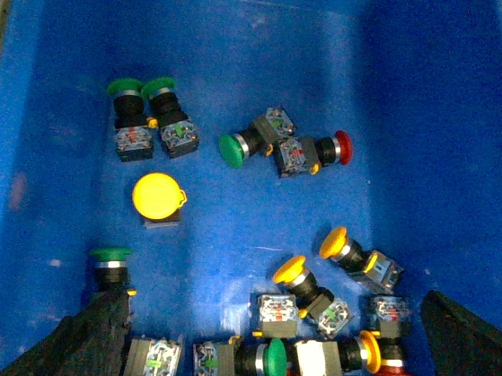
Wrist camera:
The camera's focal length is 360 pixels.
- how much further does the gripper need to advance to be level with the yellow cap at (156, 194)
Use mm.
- 185 mm ahead.
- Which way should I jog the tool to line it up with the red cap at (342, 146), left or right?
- Easy: right.
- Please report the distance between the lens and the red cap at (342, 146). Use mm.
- Estimated at 377 mm.
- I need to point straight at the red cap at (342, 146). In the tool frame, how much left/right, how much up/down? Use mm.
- The sideways and vertical offset from the gripper's axis to the red cap at (342, 146) is 102 mm to the right and 51 mm down.
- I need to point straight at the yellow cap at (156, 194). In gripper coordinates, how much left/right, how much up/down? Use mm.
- You'd move 75 mm to the left and 57 mm down.
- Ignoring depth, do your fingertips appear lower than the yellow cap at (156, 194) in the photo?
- Yes.
